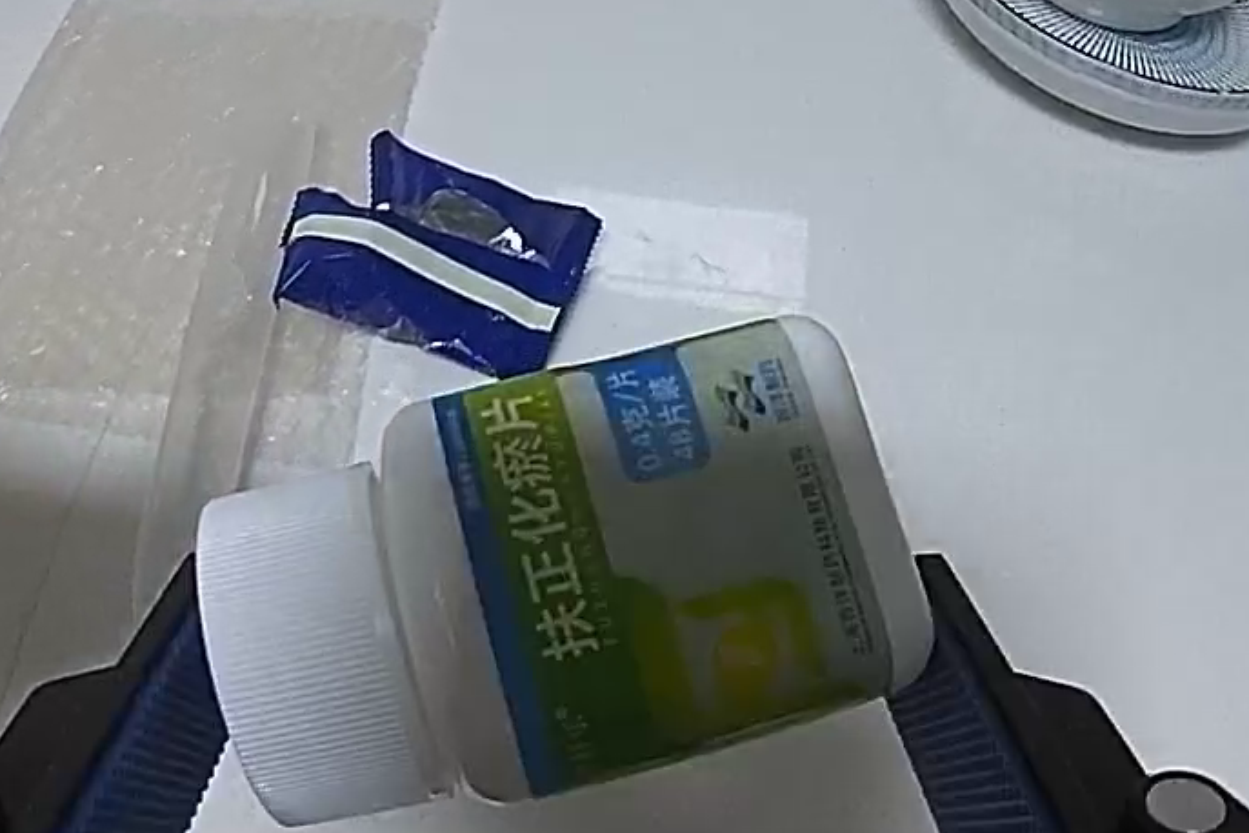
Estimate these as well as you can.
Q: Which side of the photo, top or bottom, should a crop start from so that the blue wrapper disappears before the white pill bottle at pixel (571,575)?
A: top
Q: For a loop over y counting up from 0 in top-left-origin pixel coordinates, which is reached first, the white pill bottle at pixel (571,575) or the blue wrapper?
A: the blue wrapper
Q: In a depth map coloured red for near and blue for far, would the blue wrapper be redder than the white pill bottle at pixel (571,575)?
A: no
